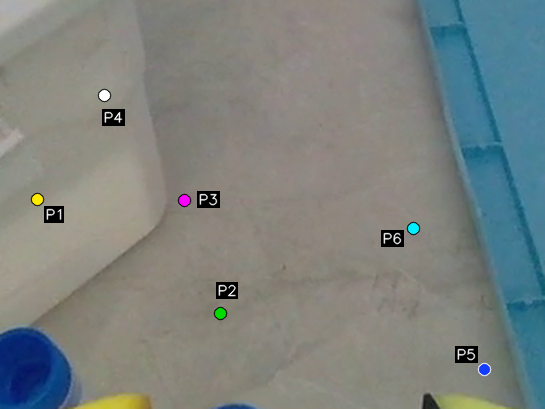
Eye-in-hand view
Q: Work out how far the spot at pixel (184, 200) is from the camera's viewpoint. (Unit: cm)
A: around 33.3 cm
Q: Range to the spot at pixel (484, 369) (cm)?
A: around 28.7 cm
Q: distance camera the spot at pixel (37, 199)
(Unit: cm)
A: around 23.7 cm
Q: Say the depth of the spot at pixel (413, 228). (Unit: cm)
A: around 31.8 cm
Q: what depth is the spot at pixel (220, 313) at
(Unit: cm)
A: around 30.5 cm
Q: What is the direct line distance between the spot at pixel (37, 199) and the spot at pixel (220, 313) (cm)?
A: around 10.1 cm
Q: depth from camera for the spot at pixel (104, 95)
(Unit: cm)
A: around 22.2 cm
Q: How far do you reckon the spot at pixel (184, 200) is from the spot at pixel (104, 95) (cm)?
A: around 11.6 cm
